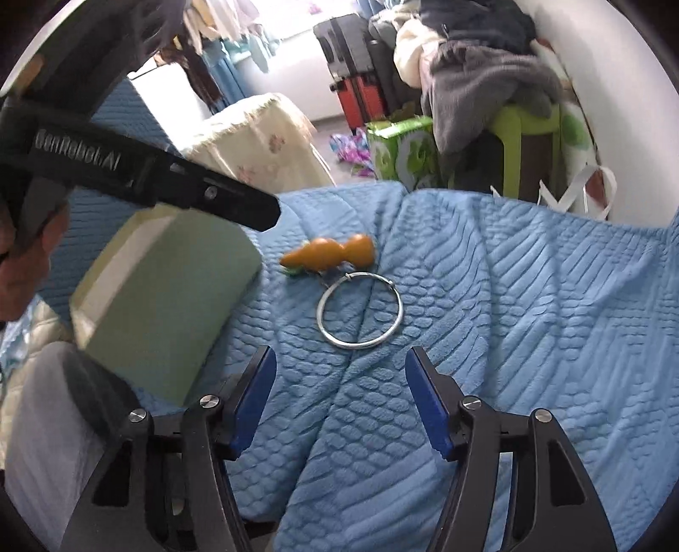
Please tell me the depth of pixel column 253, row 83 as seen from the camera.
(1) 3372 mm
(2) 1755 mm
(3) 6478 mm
2
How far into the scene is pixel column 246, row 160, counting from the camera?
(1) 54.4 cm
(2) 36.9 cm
1
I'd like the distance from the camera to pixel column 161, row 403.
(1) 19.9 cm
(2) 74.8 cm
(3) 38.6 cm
1
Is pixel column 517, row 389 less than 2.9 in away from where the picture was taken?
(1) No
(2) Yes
1
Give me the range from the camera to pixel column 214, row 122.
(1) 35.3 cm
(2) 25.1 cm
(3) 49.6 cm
3
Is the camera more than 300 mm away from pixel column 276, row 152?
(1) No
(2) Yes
2
